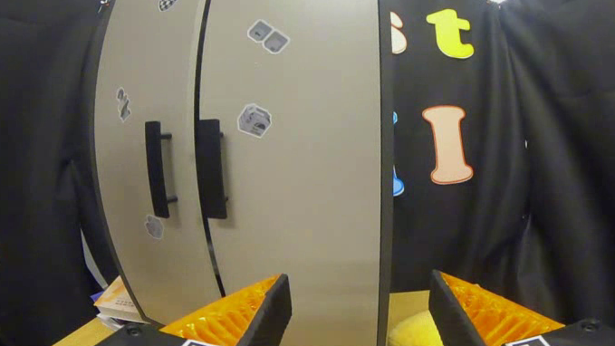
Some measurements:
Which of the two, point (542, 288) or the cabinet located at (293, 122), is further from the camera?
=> That would be point (542, 288).
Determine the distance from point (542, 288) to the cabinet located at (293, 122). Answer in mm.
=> Roughly 1071 mm.
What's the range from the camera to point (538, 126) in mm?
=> 786 mm or so.
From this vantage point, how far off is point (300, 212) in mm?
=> Depth: 360 mm.
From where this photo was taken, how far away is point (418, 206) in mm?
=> 925 mm, roughly.
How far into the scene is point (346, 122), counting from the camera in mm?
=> Around 339 mm.
